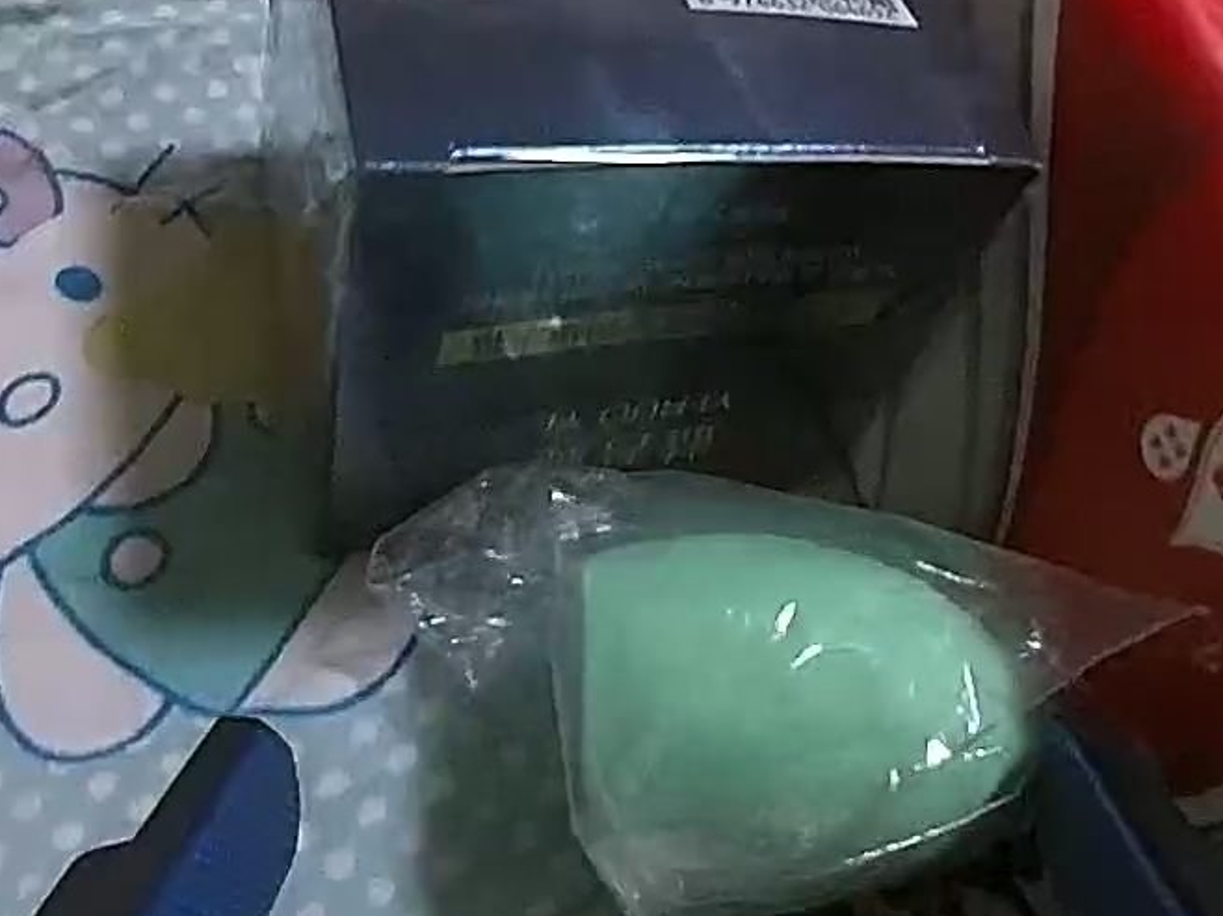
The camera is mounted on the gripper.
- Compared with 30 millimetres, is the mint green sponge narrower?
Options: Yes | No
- No
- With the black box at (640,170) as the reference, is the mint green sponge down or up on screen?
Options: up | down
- down
